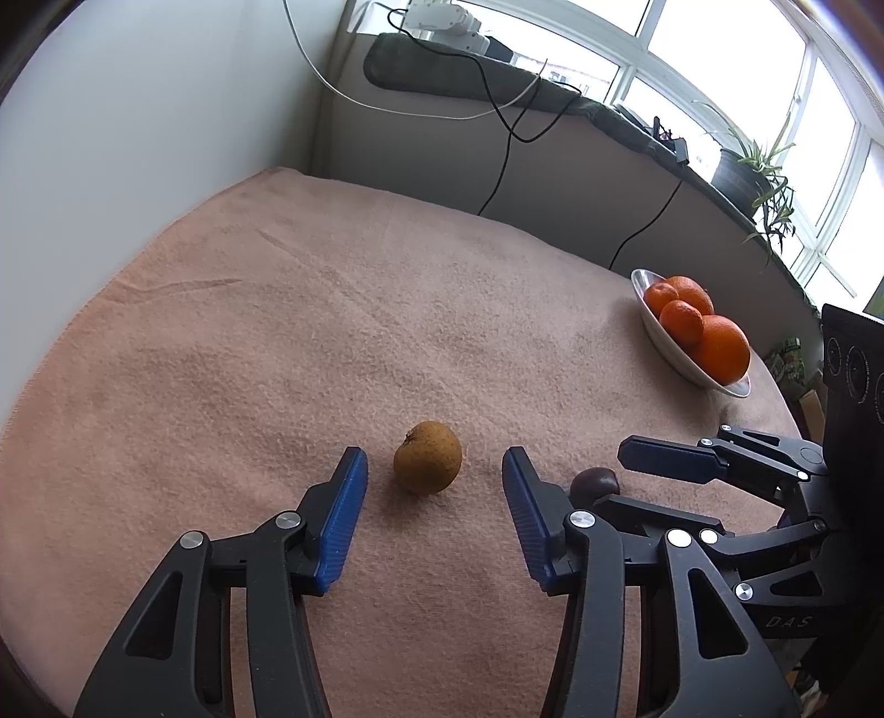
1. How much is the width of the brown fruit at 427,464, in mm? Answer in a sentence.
The brown fruit at 427,464 measures 24 mm across.
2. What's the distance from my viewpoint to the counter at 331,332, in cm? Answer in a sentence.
Measured from the camera, the counter at 331,332 is 17.3 cm away.
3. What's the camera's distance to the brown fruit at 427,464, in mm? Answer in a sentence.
The brown fruit at 427,464 has a depth from the camera of 116 mm.
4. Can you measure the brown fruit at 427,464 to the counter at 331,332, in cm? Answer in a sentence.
Measured point to point, the brown fruit at 427,464 and the counter at 331,332 are 9.3 cm apart.
